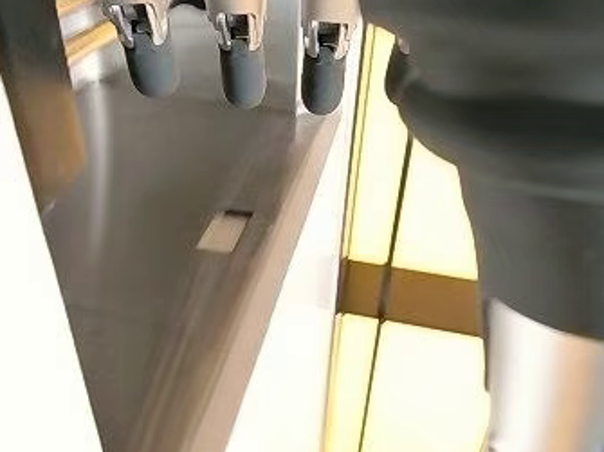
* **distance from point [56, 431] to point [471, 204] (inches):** 4.5
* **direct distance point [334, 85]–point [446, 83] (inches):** 5.3
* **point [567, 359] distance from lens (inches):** 2.9
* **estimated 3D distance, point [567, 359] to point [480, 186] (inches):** 1.0
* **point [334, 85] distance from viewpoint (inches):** 7.6
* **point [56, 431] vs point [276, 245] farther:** point [276, 245]
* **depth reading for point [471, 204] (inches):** 2.8
